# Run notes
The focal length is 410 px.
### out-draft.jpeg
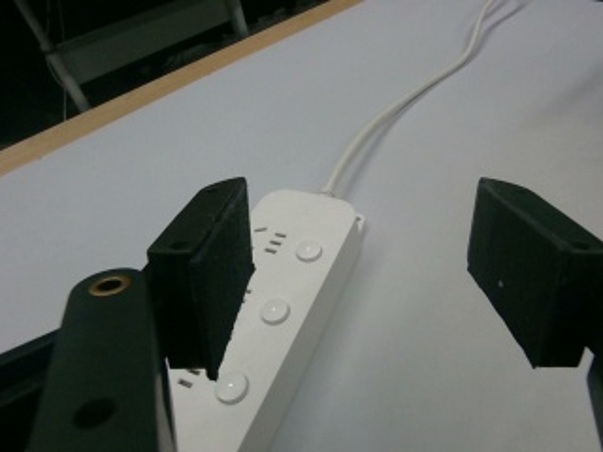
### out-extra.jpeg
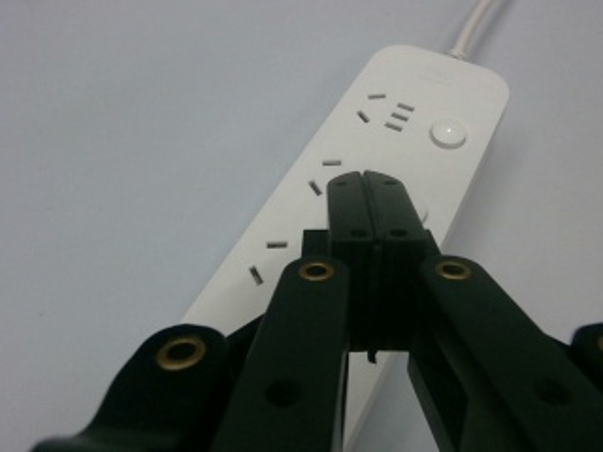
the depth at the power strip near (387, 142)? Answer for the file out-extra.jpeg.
Approximately 17.7 cm.
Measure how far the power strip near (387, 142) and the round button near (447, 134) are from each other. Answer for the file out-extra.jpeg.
I'd say 2.6 cm.
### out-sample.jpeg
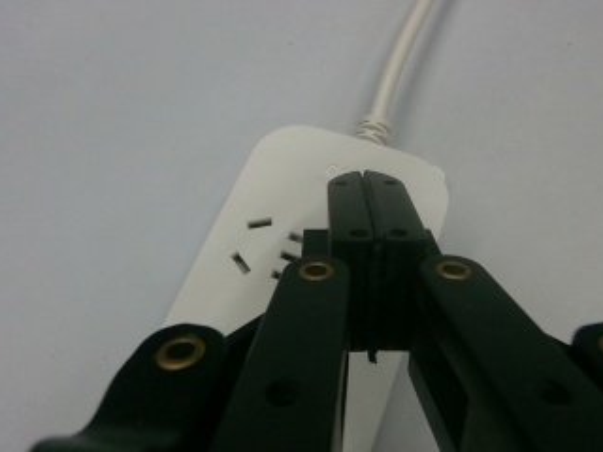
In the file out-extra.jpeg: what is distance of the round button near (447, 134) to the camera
The round button near (447, 134) sits about 17.2 cm away.
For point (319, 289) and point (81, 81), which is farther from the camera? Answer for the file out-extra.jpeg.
I'd go with point (81, 81).
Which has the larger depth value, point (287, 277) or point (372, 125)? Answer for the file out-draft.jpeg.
It would be point (372, 125).
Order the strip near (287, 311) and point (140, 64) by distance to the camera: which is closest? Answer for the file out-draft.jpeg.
The strip near (287, 311).
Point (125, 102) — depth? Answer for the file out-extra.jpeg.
Roughly 25.6 cm.
